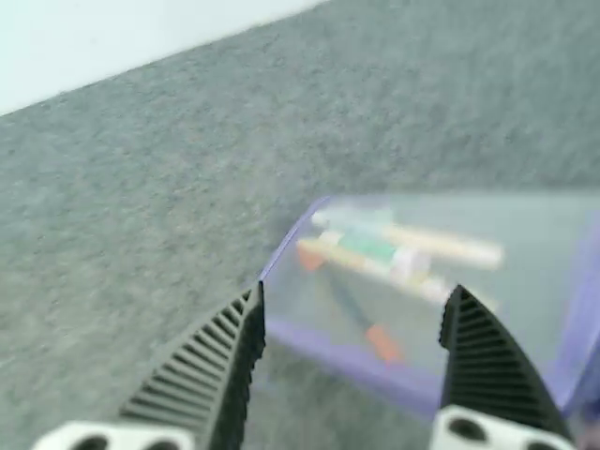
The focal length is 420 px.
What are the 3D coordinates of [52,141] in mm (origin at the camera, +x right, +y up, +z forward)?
(-230, 79, 398)

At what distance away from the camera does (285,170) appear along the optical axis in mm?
375

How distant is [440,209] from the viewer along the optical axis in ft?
1.151

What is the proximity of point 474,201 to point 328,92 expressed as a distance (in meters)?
0.176

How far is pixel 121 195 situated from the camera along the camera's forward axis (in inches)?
14.39

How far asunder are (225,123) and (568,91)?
337 mm

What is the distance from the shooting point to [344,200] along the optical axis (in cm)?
35.7

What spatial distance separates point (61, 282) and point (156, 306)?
7.9 cm

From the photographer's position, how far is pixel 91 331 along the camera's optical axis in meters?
0.307

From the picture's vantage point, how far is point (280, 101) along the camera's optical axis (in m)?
0.418

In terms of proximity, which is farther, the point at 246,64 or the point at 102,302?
the point at 246,64

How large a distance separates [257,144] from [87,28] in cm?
19.7

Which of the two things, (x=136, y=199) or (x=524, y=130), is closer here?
(x=136, y=199)

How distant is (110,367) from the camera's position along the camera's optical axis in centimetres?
29.4

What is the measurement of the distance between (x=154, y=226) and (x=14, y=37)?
0.720ft

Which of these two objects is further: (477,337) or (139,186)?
(139,186)

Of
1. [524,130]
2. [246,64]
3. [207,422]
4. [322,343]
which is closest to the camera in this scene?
[207,422]

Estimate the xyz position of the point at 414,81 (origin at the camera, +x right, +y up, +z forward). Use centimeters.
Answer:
(11.7, 14.6, 42.7)

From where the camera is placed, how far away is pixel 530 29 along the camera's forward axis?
0.465m

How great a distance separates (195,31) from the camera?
45.2 cm

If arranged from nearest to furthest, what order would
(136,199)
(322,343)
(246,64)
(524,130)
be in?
(322,343), (136,199), (524,130), (246,64)

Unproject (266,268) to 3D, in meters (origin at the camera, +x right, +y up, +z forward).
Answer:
(-0.025, -0.033, 0.328)

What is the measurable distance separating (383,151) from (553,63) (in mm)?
218
